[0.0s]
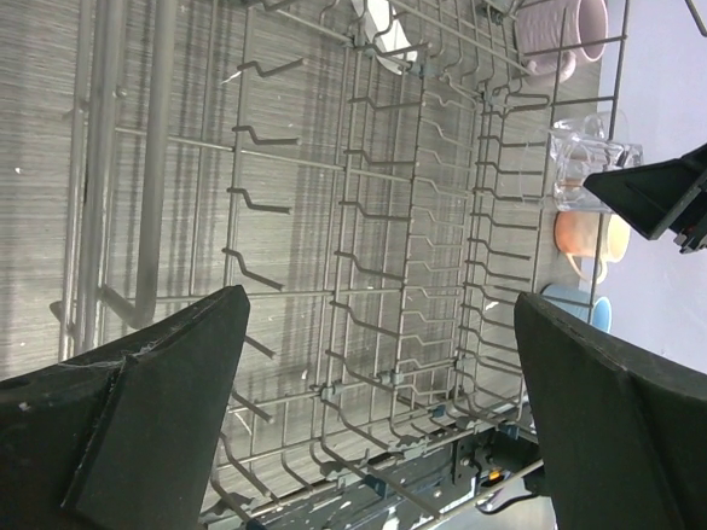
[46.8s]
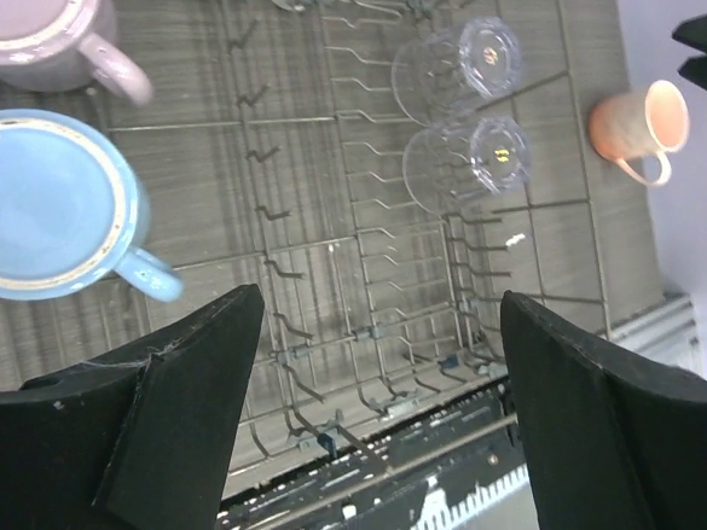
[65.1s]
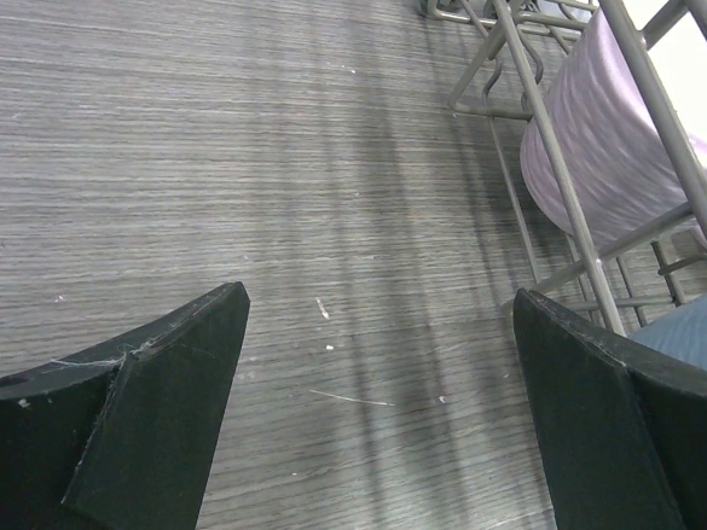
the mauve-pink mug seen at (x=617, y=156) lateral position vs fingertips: Right: 88 mm.
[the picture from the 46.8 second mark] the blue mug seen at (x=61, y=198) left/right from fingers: Left: 177 mm.
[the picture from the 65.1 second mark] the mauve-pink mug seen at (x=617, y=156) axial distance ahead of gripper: 56 mm.
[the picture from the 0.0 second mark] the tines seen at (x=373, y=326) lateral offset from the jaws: Left: 12 mm.
